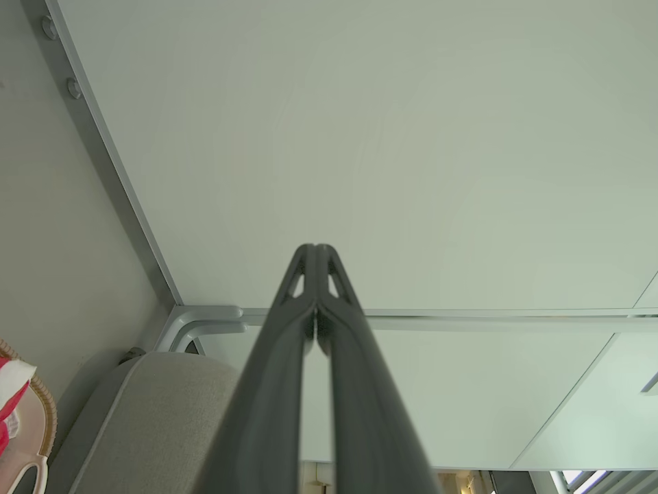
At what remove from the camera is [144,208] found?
0.686 metres

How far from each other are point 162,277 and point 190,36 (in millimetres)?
553

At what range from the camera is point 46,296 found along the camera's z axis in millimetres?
545

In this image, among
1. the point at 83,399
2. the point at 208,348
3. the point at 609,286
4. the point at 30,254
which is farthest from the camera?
the point at 208,348

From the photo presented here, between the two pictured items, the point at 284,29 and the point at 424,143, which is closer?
the point at 284,29

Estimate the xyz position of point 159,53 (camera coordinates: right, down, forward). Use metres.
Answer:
(-0.281, -0.323, 0.534)

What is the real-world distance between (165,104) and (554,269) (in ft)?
2.865

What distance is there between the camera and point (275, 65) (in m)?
0.553

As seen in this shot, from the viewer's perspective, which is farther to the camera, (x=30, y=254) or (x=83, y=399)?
(x=83, y=399)

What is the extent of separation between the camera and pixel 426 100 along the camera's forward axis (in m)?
0.582

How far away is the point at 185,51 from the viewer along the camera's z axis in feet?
1.753

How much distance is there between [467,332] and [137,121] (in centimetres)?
84.8

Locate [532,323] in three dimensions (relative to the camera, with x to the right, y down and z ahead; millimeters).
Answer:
(485, 181, 797)

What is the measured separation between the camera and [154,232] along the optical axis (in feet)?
2.357

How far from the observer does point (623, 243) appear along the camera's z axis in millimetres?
708

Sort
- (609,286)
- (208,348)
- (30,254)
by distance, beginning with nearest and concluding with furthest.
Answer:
(30,254), (609,286), (208,348)

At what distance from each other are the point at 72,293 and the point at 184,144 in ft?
1.210

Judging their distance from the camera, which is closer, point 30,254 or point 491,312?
point 30,254

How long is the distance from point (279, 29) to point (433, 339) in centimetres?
73.4

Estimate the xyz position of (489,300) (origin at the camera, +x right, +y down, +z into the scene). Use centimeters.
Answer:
(38.8, 13.0, 81.6)

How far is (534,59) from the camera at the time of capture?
54.2 cm

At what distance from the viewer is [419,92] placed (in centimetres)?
57.5

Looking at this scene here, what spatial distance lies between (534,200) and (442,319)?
0.336 m
